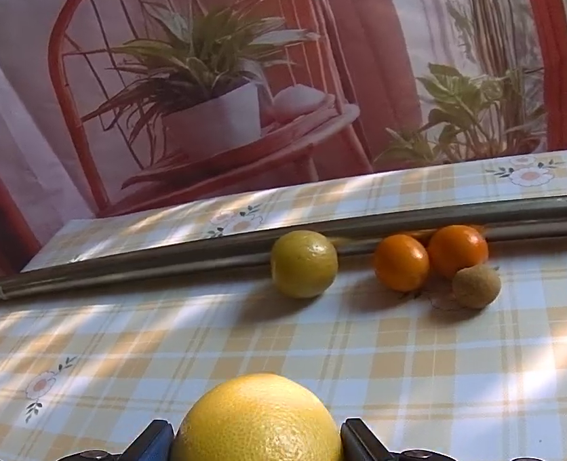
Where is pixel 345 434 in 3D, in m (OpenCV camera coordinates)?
(0.017, 0.053, 0.125)

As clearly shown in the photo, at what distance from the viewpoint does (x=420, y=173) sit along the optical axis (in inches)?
18.64

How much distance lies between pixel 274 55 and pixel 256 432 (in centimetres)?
67.6

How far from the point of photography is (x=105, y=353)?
380mm

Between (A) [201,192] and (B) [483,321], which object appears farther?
(A) [201,192]

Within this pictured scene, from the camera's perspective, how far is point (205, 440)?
115 millimetres

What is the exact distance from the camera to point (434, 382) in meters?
0.260

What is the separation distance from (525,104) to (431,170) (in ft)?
1.796

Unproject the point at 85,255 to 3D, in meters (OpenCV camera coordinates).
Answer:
(-0.227, 0.024, 0.555)

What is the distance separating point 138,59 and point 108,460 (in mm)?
654

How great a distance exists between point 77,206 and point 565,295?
0.659 m

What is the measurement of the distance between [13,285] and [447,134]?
730mm

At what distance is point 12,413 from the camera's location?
0.350 metres

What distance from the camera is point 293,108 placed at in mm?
758

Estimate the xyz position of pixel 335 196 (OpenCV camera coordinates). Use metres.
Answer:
(0.049, -0.032, 0.481)

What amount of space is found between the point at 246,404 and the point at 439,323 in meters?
0.203

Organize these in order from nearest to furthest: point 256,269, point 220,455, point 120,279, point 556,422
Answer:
1. point 220,455
2. point 556,422
3. point 256,269
4. point 120,279

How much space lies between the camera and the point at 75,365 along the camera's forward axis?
37.8cm

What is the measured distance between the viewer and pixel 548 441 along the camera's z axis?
0.204m

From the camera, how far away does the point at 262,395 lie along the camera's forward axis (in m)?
0.125

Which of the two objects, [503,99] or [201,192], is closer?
[201,192]

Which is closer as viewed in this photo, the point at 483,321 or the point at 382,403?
the point at 382,403

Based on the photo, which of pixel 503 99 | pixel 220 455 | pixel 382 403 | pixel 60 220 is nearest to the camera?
pixel 220 455
